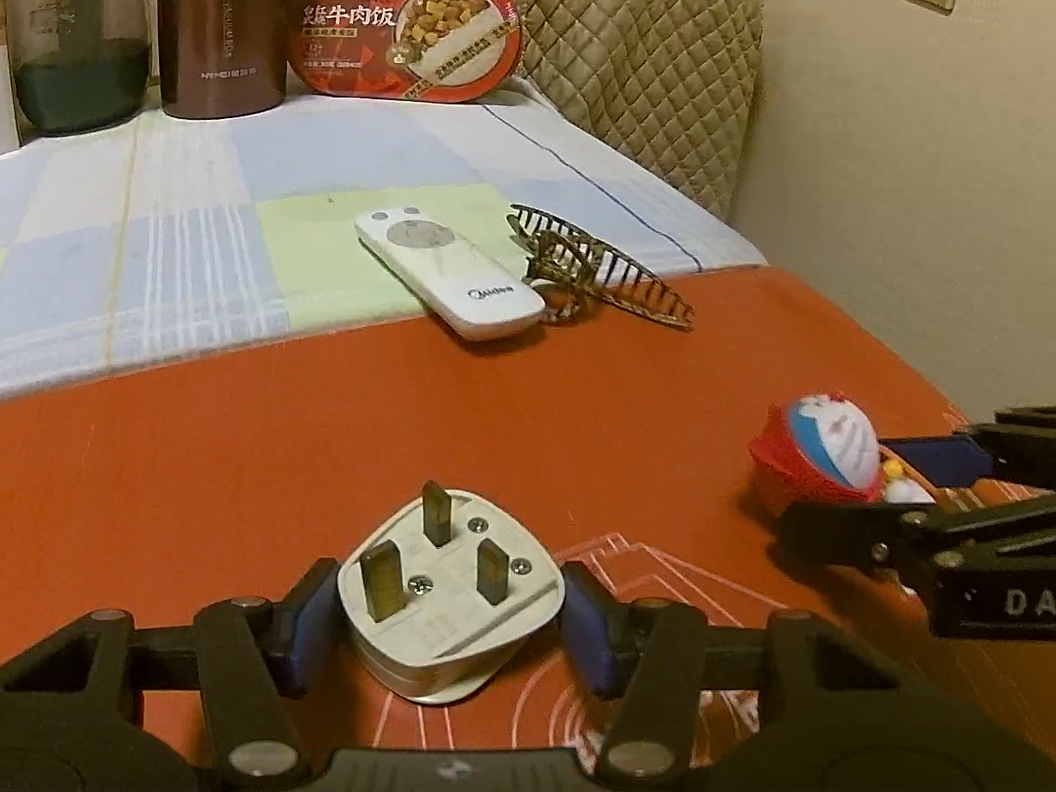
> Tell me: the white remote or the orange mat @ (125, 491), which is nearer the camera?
Of the two, the white remote and the orange mat, the one nearest the camera is the orange mat.
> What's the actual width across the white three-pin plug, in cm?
Side to side, the width of the white three-pin plug is about 5.1 cm.
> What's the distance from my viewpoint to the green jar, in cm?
The green jar sits 38.0 cm from the camera.
